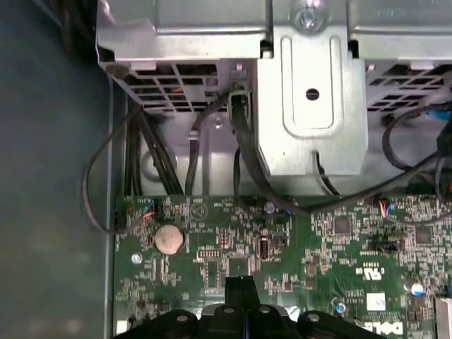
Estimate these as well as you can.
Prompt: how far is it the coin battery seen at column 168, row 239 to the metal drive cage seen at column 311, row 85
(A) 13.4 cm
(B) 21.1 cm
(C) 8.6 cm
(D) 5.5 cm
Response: (A)

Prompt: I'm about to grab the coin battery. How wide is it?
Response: 2.0 cm

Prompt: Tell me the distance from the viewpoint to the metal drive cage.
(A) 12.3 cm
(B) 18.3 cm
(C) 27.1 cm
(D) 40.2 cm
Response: (A)

